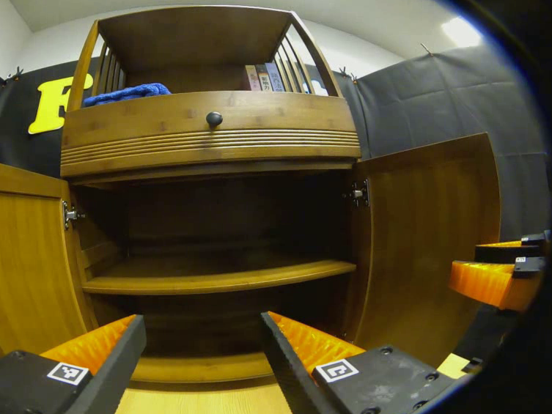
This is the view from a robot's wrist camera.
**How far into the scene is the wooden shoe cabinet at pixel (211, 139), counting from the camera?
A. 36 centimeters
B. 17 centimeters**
A.

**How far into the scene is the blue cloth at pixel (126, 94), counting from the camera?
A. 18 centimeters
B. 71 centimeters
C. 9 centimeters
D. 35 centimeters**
D.

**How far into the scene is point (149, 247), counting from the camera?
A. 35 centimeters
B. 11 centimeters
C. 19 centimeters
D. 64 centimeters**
D.

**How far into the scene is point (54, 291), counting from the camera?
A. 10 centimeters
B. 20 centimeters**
B.

